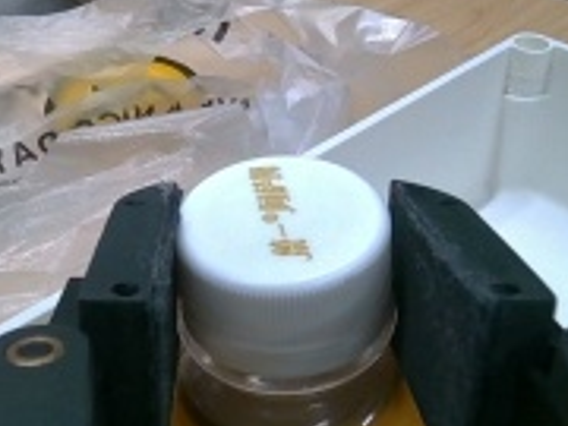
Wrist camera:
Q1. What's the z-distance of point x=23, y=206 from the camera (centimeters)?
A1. 21.3 centimeters

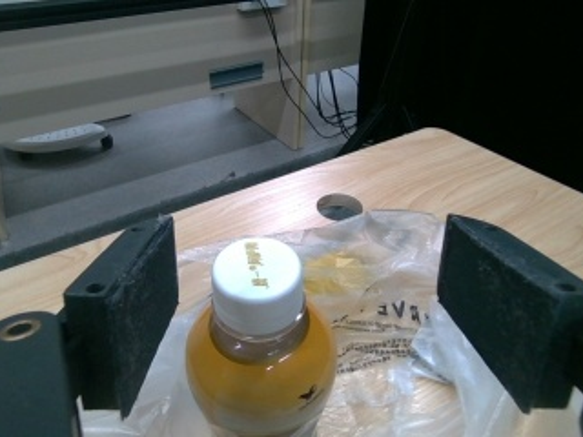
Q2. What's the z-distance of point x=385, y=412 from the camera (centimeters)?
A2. 25.6 centimeters

